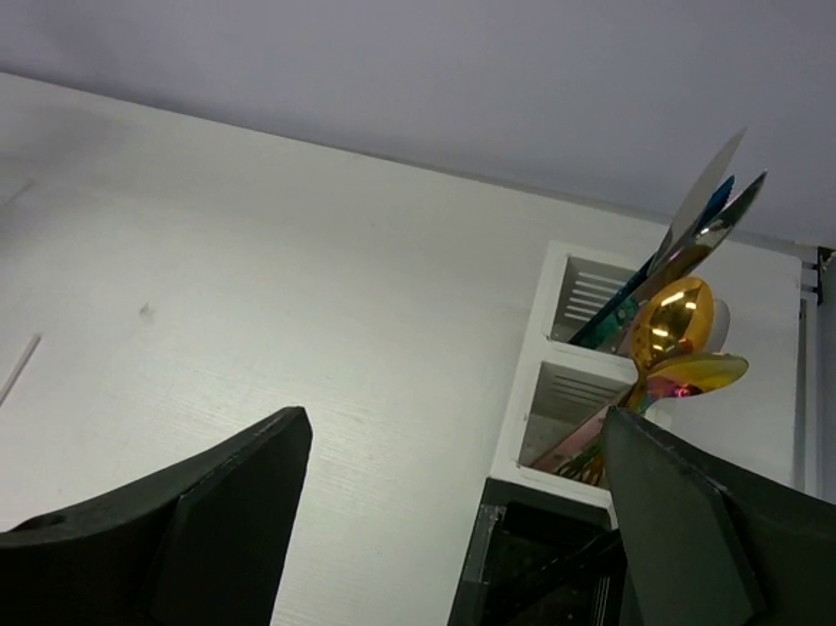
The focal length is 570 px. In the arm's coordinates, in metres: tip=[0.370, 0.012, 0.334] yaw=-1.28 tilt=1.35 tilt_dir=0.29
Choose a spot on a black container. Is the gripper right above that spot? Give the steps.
Black container: at (472, 572)
Spot straight below the gripper: (455, 568)
Offset right in the picture ≈ 0.011 m
Offset up in the picture ≈ -0.016 m
Picture right, in the arm's axes = (cos(yaw), sin(yaw)) = (cos(-1.28), sin(-1.28)) = (0.287, -0.958)
Picture up, in the arm's axes = (-sin(yaw), cos(yaw)) = (0.958, 0.287)
Move = offset right × picture right + offset up × picture up = 0.011 × (0.287, -0.958) + (-0.016) × (0.958, 0.287) = (-0.012, -0.015) m
New position = tip + move = (0.370, 0.012) + (-0.012, -0.015) = (0.358, -0.003) m
Distance to move = √((-0.012)² + (-0.015)²) = 0.019 m
Lined up (within 0.02 m)? 0.019 < 0.02, so yes
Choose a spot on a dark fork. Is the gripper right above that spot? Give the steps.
Dark fork: at (573, 565)
Spot straight below the gripper: (455, 568)
Offset right in the picture ≈ 0.074 m
Offset up in the picture ≈ -0.008 m
Picture right, in the arm's axes = (cos(yaw), sin(yaw)) = (cos(-1.28), sin(-1.28)) = (0.287, -0.958)
Picture up, in the arm's axes = (-sin(yaw), cos(yaw)) = (0.958, 0.287)
Move = offset right × picture right + offset up × picture up = 0.074 × (0.287, -0.958) + (-0.008) × (0.958, 0.287) = (0.014, -0.073) m
New position = tip + move = (0.370, 0.012) + (0.014, -0.073) = (0.384, -0.061) m
Distance to move = √(0.014² + (-0.073)²) = 0.074 m
Lined up (within 0.02 m)? 0.074 ≥ 0.02, so no
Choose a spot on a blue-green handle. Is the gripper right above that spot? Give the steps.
Blue-green handle: at (622, 310)
Spot straight below the gripper: (455, 568)
Offset right in the picture ≈ 0.124 m
Offset up in the picture ≈ 0.166 m
Picture right, in the arm's axes = (cos(yaw), sin(yaw)) = (cos(-1.28), sin(-1.28)) = (0.287, -0.958)
Picture up, in the arm's axes = (-sin(yaw), cos(yaw)) = (0.958, 0.287)
Move = offset right × picture right + offset up × picture up = 0.124 × (0.287, -0.958) + 0.166 × (0.958, 0.287) = (0.195, -0.071) m
New position = tip + move = (0.370, 0.012) + (0.195, -0.071) = (0.565, -0.059) m
Distance to move = √(0.195² + (-0.071)²) = 0.208 m
Lined up (within 0.02 m)? 0.208 ≥ 0.02, so no
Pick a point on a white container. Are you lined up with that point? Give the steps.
White container: at (522, 415)
Spot straight below the gripper: (455, 568)
Offset right in the picture ≈ 0.043 m
Offset up in the picture ≈ 0.079 m
Picture right, in the arm's axes = (cos(yaw), sin(yaw)) = (cos(-1.28), sin(-1.28)) = (0.287, -0.958)
Picture up, in the arm's axes = (-sin(yaw), cos(yaw)) = (0.958, 0.287)
Move = offset right × picture right + offset up × picture up = 0.043 × (0.287, -0.958) + 0.079 × (0.958, 0.287) = (0.088, -0.019) m
New position = tip + move = (0.370, 0.012) + (0.088, -0.019) = (0.458, -0.007) m
Distance to move = √(0.088² + (-0.019)²) = 0.090 m
Lined up (within 0.02 m)? 0.090 ≥ 0.02, so no
